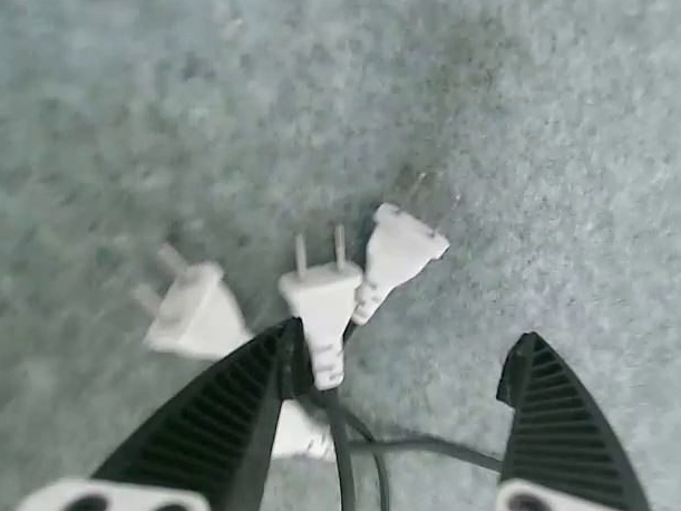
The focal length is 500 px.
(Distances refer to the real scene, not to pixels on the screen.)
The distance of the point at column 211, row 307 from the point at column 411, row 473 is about thirteen centimetres.
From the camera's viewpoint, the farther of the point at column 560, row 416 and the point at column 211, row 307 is the point at column 211, row 307.
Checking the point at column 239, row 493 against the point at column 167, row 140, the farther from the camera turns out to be the point at column 167, row 140.
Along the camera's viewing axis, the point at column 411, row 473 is twenty-two centimetres out.
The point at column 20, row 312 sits thirteen centimetres from the camera.
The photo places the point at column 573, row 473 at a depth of eight centimetres.
